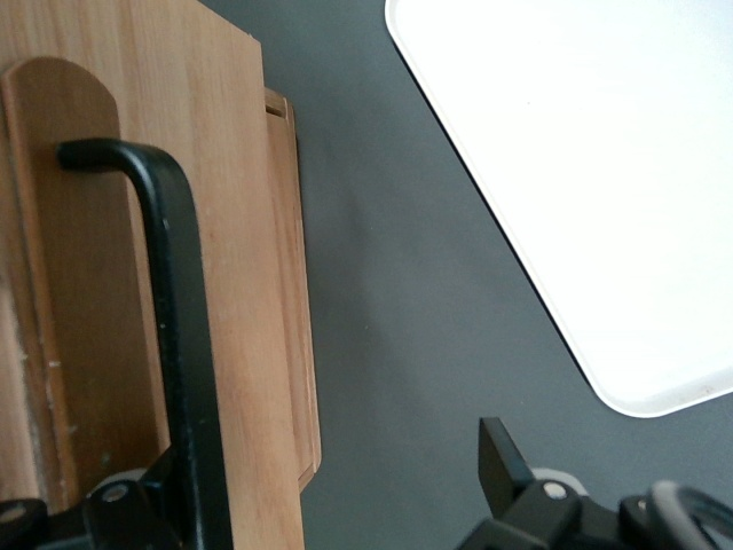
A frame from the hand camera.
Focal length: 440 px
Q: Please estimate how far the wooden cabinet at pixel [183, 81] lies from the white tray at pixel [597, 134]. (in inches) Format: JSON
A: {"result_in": 10.9}
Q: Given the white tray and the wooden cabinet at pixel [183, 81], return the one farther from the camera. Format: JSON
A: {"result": "white tray"}
